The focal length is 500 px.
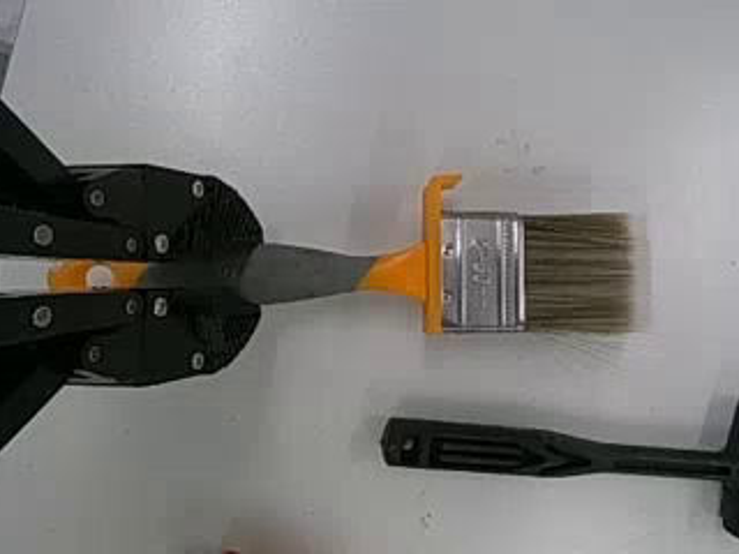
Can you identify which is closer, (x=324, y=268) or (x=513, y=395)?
(x=324, y=268)

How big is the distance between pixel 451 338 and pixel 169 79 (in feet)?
0.535

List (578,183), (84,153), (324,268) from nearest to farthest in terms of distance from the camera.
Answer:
(324,268), (84,153), (578,183)

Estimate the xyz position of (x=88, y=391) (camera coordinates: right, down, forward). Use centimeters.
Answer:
(-11.5, 4.7, 21.7)

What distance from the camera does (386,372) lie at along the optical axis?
0.750 ft

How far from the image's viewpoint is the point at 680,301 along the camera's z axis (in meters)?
0.241

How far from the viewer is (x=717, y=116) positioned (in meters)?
0.236

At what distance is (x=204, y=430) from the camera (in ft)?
0.730

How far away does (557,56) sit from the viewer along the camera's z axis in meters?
0.226

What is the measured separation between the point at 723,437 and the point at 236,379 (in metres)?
0.250

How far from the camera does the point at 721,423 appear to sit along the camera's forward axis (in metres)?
0.248

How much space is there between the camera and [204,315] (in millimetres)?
166

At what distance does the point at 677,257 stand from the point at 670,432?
0.299ft

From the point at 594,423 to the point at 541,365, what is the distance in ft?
0.139

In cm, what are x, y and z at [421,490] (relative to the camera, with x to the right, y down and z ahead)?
(2.5, 10.0, 23.4)

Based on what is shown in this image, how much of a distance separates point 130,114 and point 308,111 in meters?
0.071

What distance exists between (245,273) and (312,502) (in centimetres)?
11.8

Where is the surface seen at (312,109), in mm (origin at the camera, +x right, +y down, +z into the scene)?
(-24, -72, 218)

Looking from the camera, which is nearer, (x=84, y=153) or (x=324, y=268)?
(x=324, y=268)

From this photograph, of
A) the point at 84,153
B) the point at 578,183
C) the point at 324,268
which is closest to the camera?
the point at 324,268

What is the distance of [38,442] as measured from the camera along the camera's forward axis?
0.216 m

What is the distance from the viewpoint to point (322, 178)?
0.722 ft

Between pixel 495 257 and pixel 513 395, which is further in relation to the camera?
pixel 513 395
